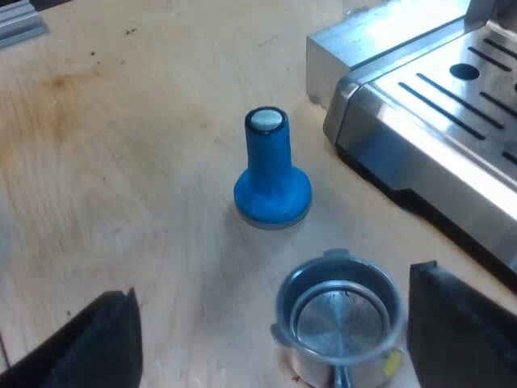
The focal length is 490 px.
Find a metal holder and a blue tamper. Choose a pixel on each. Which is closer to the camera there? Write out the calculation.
Metal holder: at (339, 319), depth ≈ 24.8 cm
Blue tamper: at (271, 170), depth ≈ 29.0 cm
Comparison: 24.8 < 29.0
Closer: metal holder
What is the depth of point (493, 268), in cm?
28.4
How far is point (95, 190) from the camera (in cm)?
34.6
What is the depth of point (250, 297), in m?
0.282
